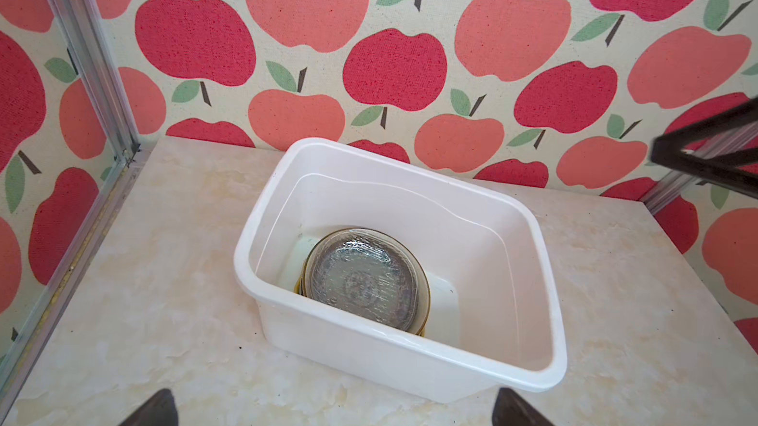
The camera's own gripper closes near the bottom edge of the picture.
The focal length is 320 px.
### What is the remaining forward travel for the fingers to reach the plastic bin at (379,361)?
About 18.9 cm, forward only.

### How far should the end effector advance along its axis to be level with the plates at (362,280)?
Something like 32.1 cm.

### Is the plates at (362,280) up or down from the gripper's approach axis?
To aim directly at the plates at (362,280), the end effector must shift, in its own frame, down.

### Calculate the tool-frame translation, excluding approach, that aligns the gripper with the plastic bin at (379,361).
It's 5.2 cm right and 20.1 cm down in the gripper's frame.

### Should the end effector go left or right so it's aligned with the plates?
Looks like right.

